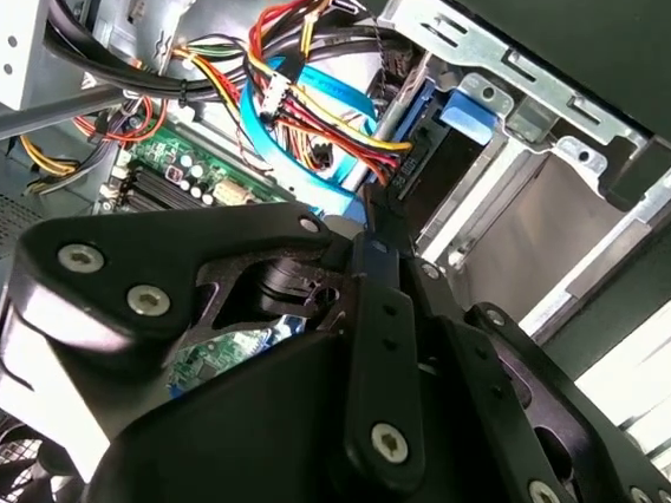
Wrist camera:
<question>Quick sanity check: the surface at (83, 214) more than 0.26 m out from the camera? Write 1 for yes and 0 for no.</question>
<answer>1</answer>
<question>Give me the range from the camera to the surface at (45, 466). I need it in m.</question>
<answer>around 0.326 m</answer>
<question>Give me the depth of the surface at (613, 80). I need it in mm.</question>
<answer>around 118 mm</answer>
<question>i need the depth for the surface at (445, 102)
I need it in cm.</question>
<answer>around 14.8 cm</answer>
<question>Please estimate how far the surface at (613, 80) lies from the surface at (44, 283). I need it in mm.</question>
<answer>around 133 mm</answer>
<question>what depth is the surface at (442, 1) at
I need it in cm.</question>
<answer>around 12.1 cm</answer>
